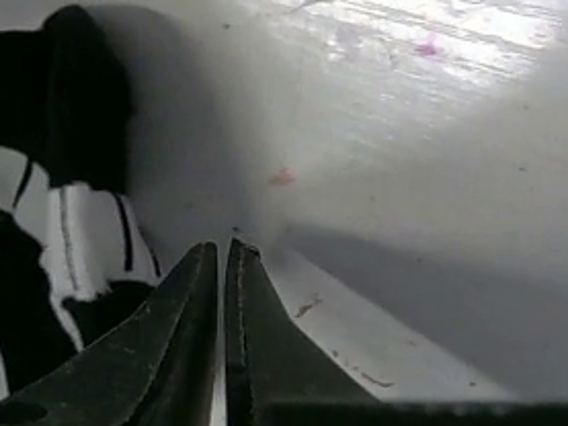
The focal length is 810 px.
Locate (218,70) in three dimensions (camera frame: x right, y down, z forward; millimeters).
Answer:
(-13, -27, 153)

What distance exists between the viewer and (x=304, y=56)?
0.457 feet

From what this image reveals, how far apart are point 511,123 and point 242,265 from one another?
47mm

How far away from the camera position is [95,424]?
0.071 meters

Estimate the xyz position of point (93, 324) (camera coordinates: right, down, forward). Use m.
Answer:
(-0.037, 0.022, 0.157)

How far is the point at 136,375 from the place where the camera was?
8.7cm

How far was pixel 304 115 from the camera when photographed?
144 mm

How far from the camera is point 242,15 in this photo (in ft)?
0.472

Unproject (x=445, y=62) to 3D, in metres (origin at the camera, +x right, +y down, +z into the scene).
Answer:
(0.025, -0.023, 0.124)

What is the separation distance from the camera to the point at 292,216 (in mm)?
156

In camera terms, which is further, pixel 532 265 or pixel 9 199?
pixel 9 199

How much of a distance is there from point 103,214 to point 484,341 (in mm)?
78

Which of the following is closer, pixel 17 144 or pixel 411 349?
pixel 411 349

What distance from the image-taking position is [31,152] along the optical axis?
18.1 centimetres

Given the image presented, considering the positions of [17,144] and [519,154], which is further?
[17,144]

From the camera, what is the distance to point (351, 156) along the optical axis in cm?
14.2

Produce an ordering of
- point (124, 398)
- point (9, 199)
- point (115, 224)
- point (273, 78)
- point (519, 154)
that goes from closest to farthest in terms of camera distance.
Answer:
1. point (124, 398)
2. point (519, 154)
3. point (273, 78)
4. point (115, 224)
5. point (9, 199)

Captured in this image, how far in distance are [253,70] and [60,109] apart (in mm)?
41

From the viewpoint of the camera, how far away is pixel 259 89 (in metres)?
0.148

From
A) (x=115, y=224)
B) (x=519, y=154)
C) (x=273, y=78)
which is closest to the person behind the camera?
(x=519, y=154)

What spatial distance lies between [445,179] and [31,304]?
11.4 cm

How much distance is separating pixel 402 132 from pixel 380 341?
0.043m

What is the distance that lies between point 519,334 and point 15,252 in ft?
0.422
